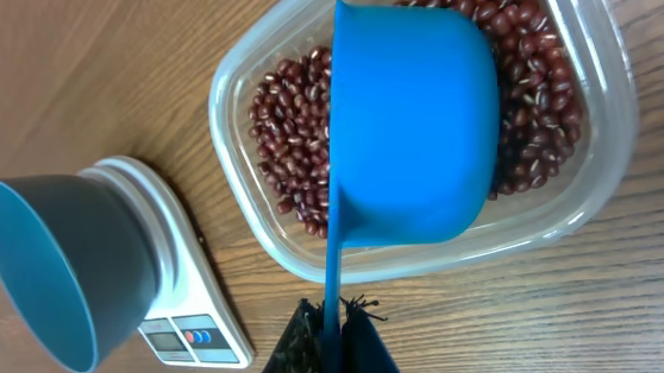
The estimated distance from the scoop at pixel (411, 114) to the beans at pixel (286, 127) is 9.1 cm.
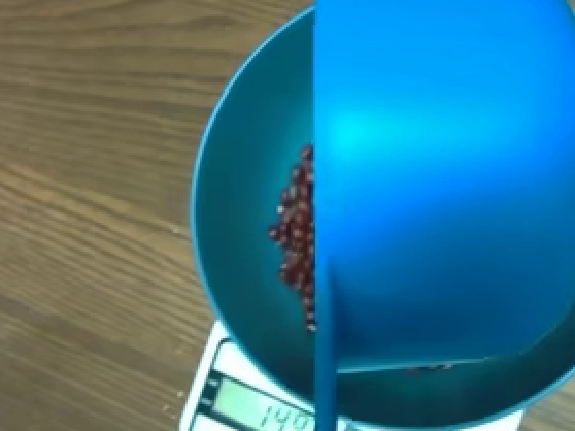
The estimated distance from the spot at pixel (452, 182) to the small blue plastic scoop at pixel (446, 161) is 0.3 cm.
